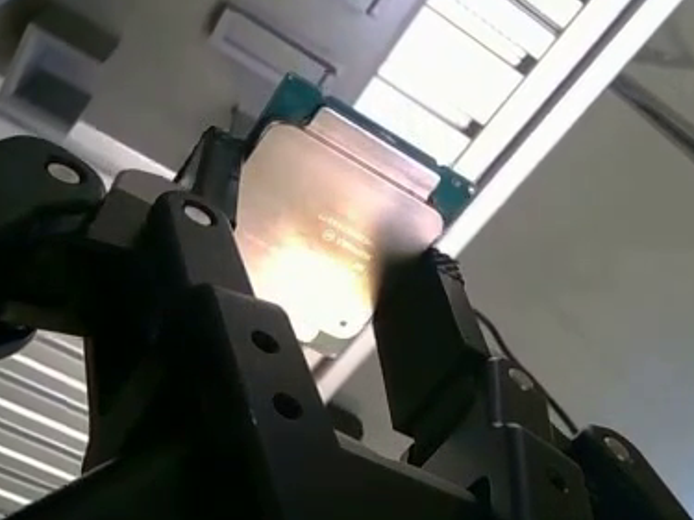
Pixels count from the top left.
Of the spot at pixel (606, 306) and the spot at pixel (134, 400), the one with the larger depth is the spot at pixel (606, 306).
The Euclidean distance from the spot at pixel (606, 306) to the spot at pixel (211, 346) measures 1508 millimeters.
Between the spot at pixel (134, 400) and the spot at pixel (602, 54), the distance is 319 millimeters.
The estimated depth of the spot at pixel (211, 346) from the camera is 82 millimeters.
The segment joining the spot at pixel (8, 2) and the spot at pixel (628, 195) has a length of 1230 millimeters.
